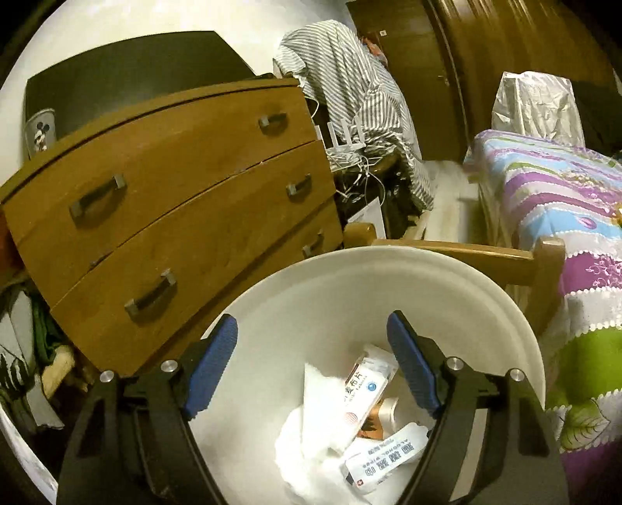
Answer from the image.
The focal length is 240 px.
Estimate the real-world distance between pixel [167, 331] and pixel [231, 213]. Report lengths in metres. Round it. Pixel [167, 331] and pixel [231, 213] are 0.25 m apart.
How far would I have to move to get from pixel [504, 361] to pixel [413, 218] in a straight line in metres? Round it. Measured in 3D, the distance from pixel [504, 361] to pixel [413, 218] is 1.26 m.
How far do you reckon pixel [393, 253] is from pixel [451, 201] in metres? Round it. The distance separating pixel [393, 253] and pixel [451, 201] is roughly 1.46 m.
